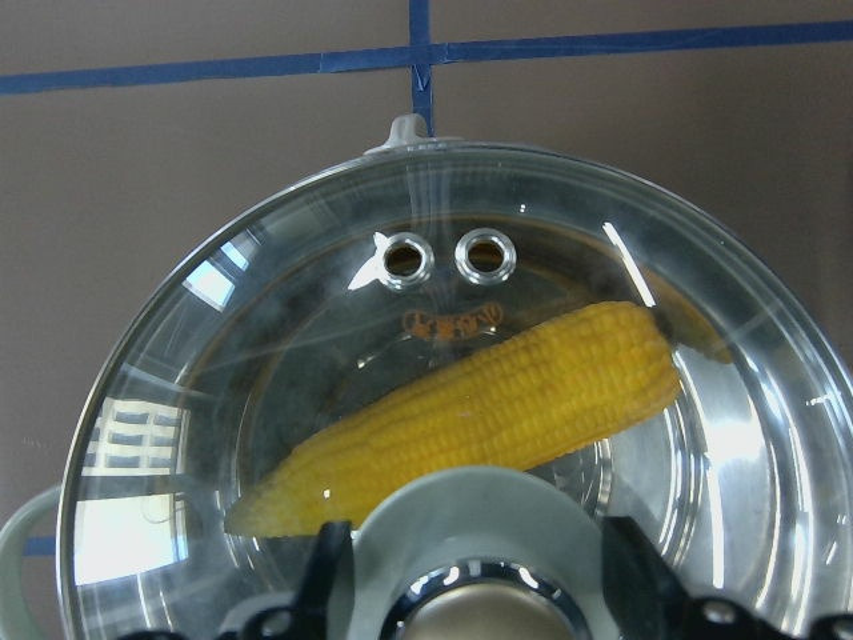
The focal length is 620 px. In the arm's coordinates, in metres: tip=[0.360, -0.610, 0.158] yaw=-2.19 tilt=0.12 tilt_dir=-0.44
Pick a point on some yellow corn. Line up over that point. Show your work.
Yellow corn: pixel (591, 372)
Where the gripper would land: (476, 547)
Offset right in the image ≈ 0.043 m
Offset up in the image ≈ 0.041 m
Image right, in the arm's axes = (cos(yaw), sin(yaw)) = (cos(-2.19), sin(-2.19)) = (-0.580, -0.814)
Image up, in the arm's axes = (-sin(yaw), cos(yaw)) = (0.814, -0.580)
Move = offset right × image right + offset up × image up = 0.043 × (-0.580, -0.814) + 0.041 × (0.814, -0.580) = (0.008, -0.059) m
New position = tip + move = (0.360, -0.610) + (0.008, -0.059) = (0.368, -0.669) m
Length of the move = √(0.008² + (-0.059)²) = 0.060 m
Lined up before moving (within 0.02 m)? 0.060 ≥ 0.02, so no
